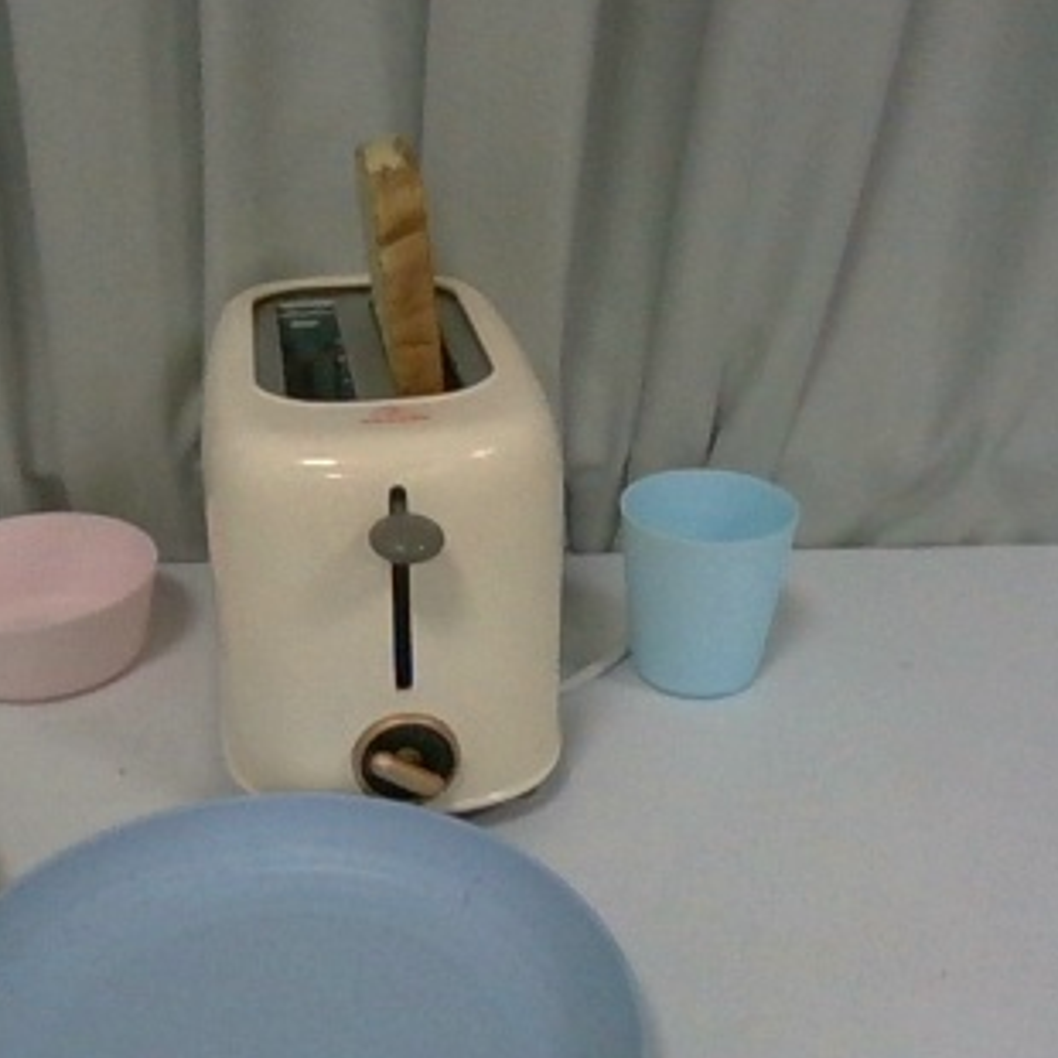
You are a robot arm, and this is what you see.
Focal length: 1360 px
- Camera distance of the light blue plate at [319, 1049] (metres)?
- 0.427 m from the camera.
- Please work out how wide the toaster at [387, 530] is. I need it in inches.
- 5.0 in, roughly.
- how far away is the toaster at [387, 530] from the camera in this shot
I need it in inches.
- It's about 17.5 in away.
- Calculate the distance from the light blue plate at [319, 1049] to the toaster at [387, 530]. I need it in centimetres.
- Roughly 16.7 cm.
